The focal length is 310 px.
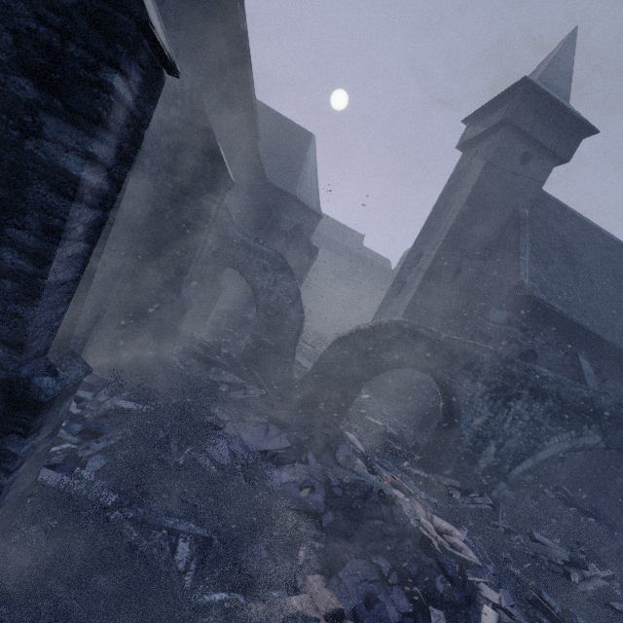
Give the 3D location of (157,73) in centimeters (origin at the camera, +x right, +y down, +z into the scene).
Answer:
(-126, -194, 254)

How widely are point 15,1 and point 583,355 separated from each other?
1804cm

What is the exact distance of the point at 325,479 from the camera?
242 inches

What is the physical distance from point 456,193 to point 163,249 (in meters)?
14.4

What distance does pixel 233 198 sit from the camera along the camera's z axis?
14.2 m

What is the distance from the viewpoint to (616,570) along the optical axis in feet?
32.9

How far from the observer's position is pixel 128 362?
267 inches

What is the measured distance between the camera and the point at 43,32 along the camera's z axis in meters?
2.04

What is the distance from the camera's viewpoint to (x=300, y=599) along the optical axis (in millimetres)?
3996

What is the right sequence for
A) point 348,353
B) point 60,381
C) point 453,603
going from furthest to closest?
point 348,353, point 453,603, point 60,381

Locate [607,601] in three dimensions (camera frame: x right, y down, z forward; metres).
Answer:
(7.32, 7.15, 7.69)

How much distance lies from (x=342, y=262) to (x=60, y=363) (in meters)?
36.4

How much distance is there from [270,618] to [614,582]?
1106 cm

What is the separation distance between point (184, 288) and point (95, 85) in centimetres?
505

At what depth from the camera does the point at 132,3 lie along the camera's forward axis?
2027 mm

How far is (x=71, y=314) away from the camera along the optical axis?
2850 mm

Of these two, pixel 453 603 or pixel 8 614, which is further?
pixel 453 603

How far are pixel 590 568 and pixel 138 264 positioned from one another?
1338 centimetres

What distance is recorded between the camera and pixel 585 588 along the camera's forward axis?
7.40m

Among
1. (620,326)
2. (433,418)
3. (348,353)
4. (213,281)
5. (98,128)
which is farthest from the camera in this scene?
(620,326)

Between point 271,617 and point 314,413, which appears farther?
point 314,413

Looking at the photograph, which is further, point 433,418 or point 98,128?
point 433,418

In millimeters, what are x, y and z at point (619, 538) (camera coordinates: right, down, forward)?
(10300, 7599, 10414)
